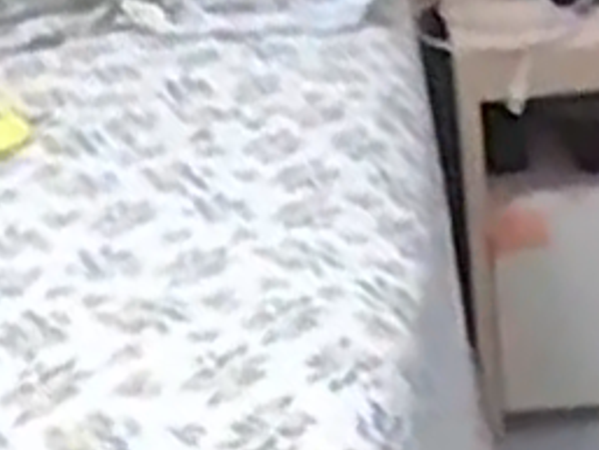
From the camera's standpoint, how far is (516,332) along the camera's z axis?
1.529 metres

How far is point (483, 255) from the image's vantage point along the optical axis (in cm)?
150.8

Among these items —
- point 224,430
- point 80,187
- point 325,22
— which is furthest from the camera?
point 325,22

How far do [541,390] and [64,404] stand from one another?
883mm

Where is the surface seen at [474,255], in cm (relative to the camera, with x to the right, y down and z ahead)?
(15.9, 2.8, 150.1)

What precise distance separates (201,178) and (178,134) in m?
0.090

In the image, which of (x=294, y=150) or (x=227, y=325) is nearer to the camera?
(x=227, y=325)

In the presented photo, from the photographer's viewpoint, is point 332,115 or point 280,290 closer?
point 280,290

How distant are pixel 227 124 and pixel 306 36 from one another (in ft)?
0.518

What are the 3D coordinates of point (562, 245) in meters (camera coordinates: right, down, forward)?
(0.241, 0.020, 1.504)

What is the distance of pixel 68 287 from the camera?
0.841m

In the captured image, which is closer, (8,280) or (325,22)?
(8,280)

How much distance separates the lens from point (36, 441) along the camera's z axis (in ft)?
2.323

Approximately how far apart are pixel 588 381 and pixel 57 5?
0.623 metres

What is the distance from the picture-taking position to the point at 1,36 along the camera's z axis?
123.3 cm

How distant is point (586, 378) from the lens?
1.544 meters

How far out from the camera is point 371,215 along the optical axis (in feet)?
2.976

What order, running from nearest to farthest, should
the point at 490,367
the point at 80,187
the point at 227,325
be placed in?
the point at 227,325 < the point at 80,187 < the point at 490,367

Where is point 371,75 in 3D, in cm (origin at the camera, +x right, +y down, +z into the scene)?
(4.8, -9.9, 108.8)

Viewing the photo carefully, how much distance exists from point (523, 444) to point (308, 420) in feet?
2.926

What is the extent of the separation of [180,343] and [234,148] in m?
0.246

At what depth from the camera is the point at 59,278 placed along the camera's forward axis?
85.2cm

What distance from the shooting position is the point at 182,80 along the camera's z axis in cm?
112.0
